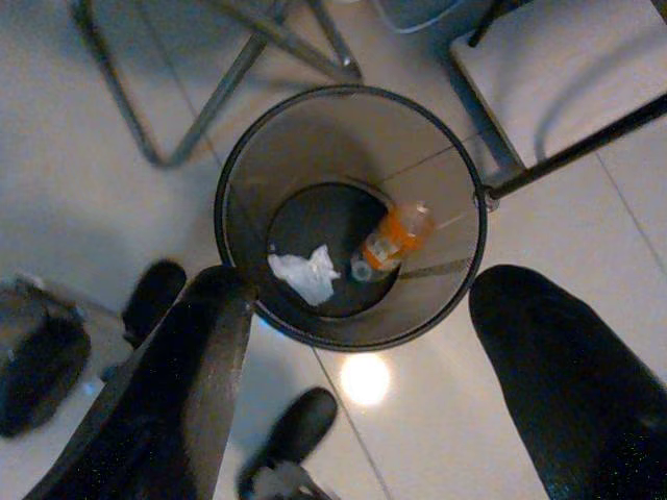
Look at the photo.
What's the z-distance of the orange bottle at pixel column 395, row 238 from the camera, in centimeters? That's 52.9cm.
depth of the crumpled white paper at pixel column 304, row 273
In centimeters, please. About 59.7cm.
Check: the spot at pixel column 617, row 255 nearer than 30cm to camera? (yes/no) no
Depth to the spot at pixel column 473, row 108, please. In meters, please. About 0.651m.
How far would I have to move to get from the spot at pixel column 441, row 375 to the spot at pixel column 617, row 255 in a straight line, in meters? Estimated: 0.344m.
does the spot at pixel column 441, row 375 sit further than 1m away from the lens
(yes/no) no
